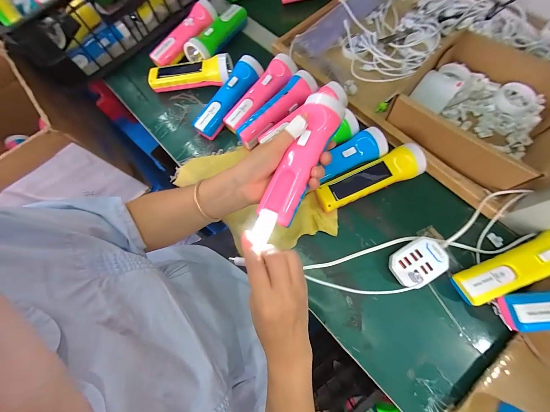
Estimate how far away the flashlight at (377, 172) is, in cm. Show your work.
Endpoints: (319, 205), (424, 153)
True span ≈ 18.2 cm
Span in pixels = √((424 - 319)² + (205 - 153)²) = 117 px
Focal length ≈ 230 px
Depth = focal length × true span / span in pixels = 230 × 18.2 / 117 = 35.8 cm
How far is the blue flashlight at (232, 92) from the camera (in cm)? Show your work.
Endpoints: (256, 59), (201, 135)
True span ≈ 17.4 cm
Span in pixels = √((256 - 201)² + (135 - 59)²) = 94 px
Depth = focal length × true span / span in pixels = 230 × 17.4 / 94 = 42.6 cm
